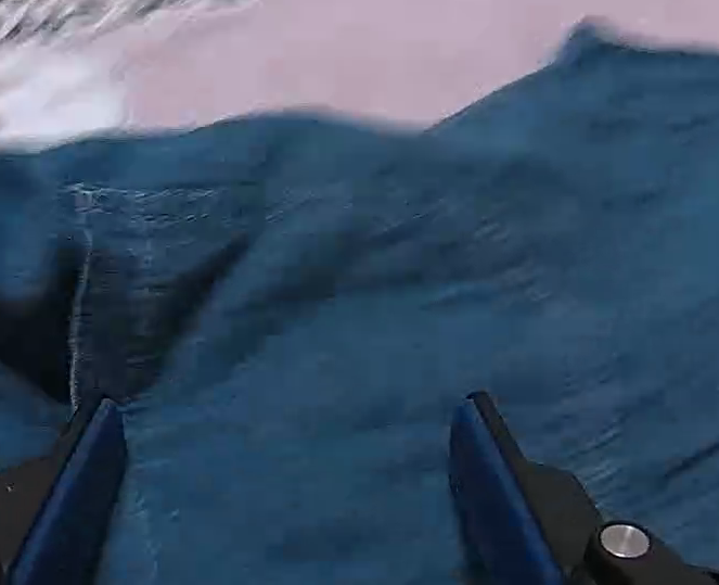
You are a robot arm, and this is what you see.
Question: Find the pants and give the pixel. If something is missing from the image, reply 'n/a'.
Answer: (393, 380)

